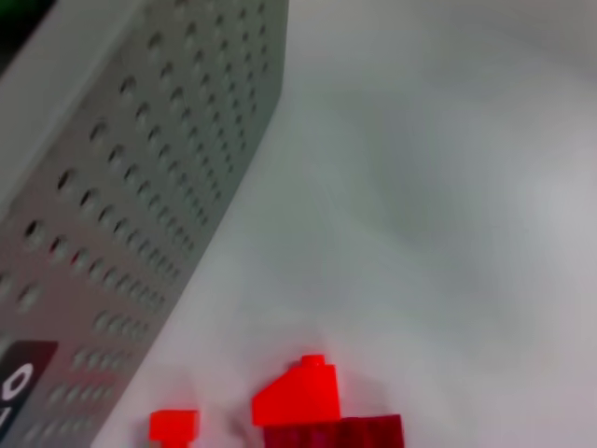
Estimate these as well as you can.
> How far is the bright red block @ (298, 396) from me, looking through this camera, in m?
~0.202 metres
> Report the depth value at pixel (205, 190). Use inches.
~7.1 inches
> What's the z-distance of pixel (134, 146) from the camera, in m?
~0.118 metres
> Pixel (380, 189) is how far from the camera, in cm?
~23.5 centimetres
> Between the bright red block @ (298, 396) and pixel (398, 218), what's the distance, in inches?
~3.2 inches
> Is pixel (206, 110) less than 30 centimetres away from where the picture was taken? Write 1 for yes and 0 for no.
1
